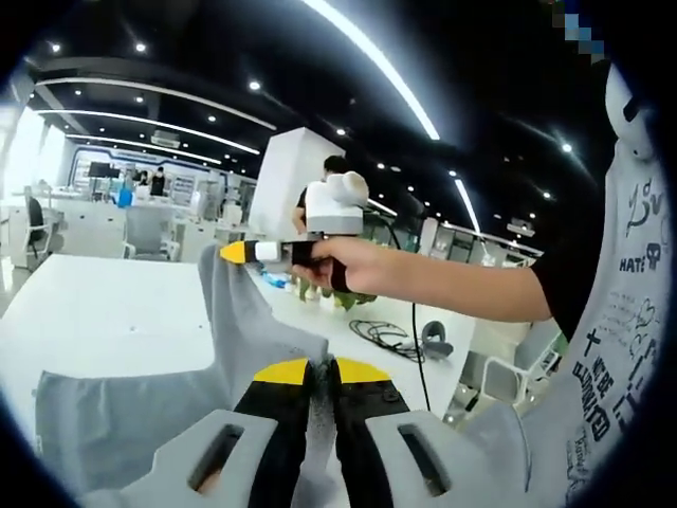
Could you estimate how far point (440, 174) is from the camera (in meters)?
3.89

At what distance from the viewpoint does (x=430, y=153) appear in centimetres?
336.0

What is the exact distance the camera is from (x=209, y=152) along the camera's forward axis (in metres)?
5.05

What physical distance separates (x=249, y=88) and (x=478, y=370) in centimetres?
425.3

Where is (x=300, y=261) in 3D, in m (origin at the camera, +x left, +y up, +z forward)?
(0.034, -0.005, 0.260)

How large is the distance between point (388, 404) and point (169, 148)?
6849mm

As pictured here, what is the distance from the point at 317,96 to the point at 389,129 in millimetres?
1243

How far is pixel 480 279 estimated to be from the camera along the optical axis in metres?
0.19

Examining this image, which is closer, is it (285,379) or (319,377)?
(285,379)

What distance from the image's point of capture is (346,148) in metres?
4.05

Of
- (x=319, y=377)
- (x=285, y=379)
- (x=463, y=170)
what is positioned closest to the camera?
(x=285, y=379)

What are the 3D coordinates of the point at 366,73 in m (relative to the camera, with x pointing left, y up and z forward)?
(-0.437, 2.199, 1.979)

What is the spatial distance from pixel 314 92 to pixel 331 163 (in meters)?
1.76

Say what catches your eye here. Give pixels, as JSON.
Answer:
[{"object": "towel", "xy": [249, 328]}]

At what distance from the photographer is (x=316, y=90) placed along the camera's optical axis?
2.51m

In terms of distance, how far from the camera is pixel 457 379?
0.55 metres

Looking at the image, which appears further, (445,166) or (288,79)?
(445,166)

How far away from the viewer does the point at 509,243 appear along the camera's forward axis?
15.444 feet
